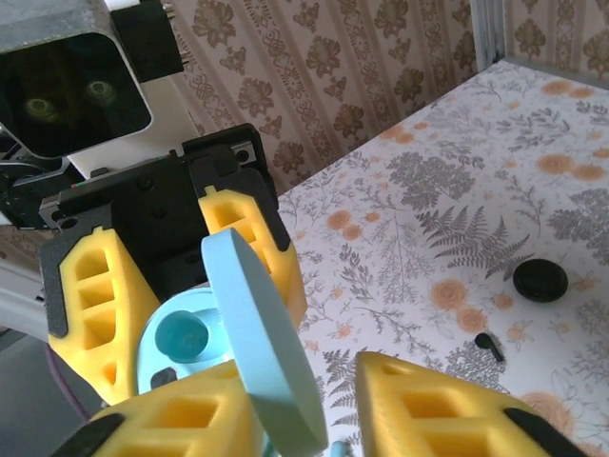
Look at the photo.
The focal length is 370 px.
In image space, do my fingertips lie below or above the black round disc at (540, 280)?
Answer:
The fingertips appear below the black round disc at (540, 280) in the shot.
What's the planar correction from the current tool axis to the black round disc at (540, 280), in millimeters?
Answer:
You'd move 240 mm right and 137 mm down.
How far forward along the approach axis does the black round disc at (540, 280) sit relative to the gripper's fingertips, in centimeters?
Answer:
24.9 cm along the approach axis.
